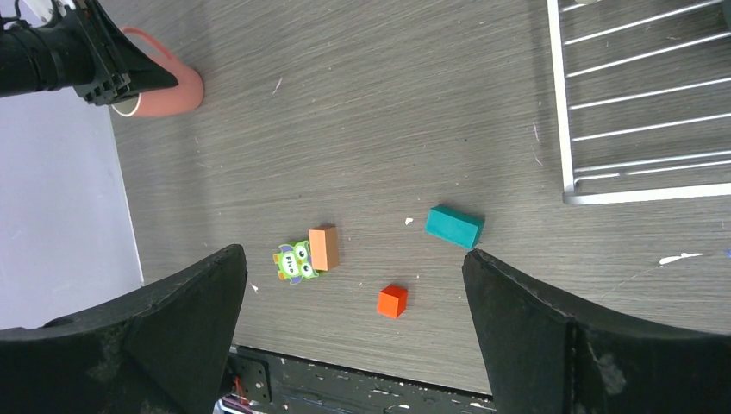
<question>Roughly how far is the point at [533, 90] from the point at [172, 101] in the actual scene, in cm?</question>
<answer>Straight line: 44.9 cm.</answer>
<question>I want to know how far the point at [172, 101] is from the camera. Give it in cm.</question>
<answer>50.6 cm.</answer>
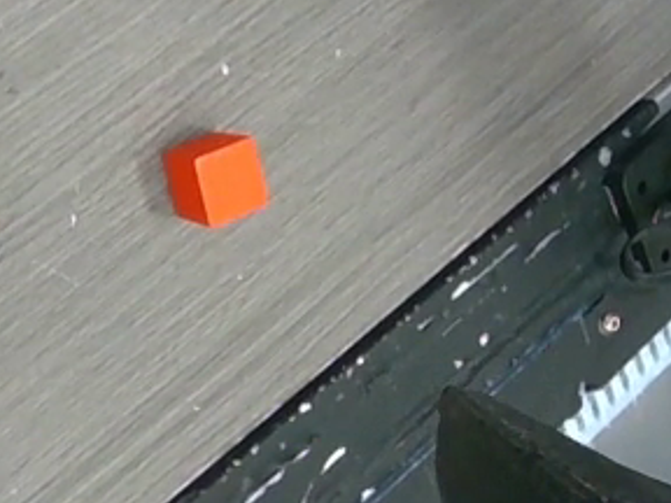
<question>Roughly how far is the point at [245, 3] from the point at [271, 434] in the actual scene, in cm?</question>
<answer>Straight line: 16.9 cm.</answer>
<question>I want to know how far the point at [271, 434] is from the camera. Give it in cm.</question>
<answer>40.8 cm.</answer>
